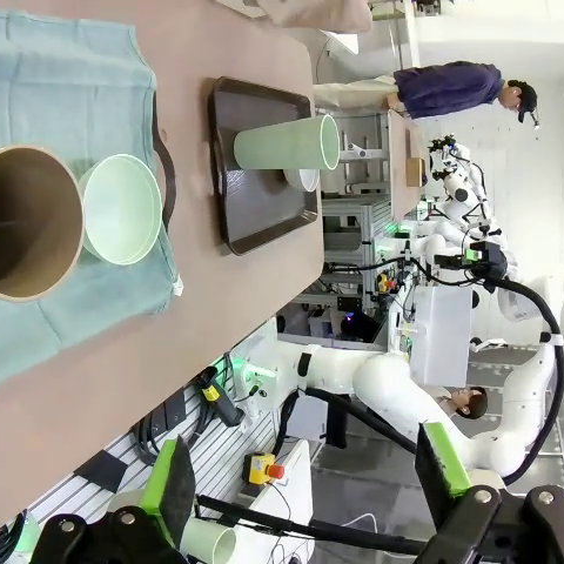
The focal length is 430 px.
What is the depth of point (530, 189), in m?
4.175
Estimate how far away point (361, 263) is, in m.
2.431
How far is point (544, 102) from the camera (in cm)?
370.8
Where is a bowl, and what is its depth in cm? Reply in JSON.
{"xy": [119, 188], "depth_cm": 41.7}
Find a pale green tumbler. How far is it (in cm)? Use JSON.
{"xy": [302, 143], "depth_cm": 61.5}
